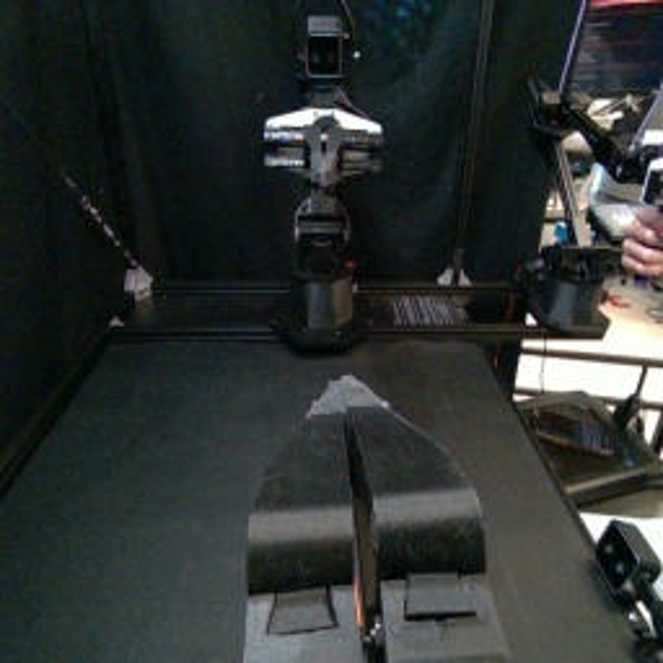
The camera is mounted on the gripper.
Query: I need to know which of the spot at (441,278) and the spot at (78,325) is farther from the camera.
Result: The spot at (441,278)
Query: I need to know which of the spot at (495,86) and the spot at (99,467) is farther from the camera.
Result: The spot at (495,86)
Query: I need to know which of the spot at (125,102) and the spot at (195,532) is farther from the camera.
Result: The spot at (125,102)
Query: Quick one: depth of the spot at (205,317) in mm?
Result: 876 millimetres
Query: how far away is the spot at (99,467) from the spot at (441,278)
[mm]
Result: 757 millimetres
